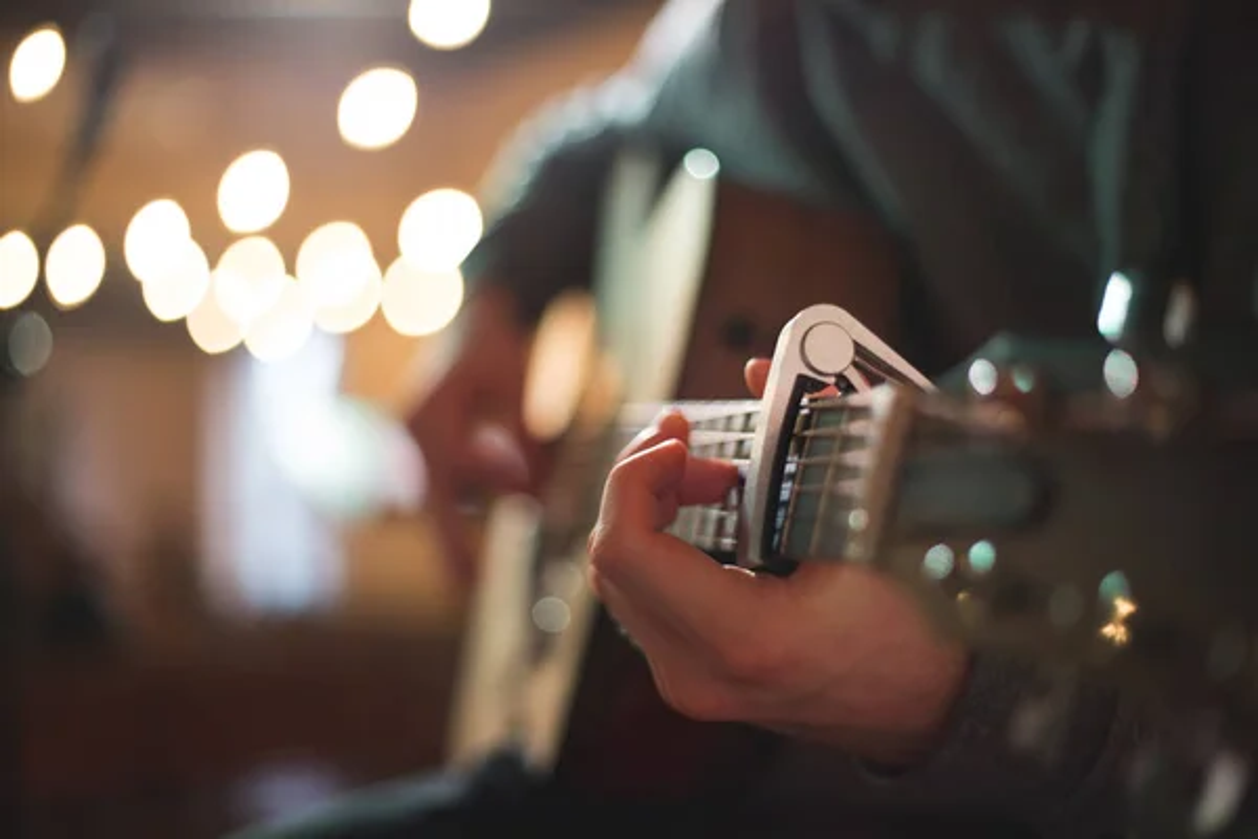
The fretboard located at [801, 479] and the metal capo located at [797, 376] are 1.3in apart.
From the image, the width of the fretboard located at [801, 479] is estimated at 2.0in.
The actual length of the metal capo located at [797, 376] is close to 3.4in.
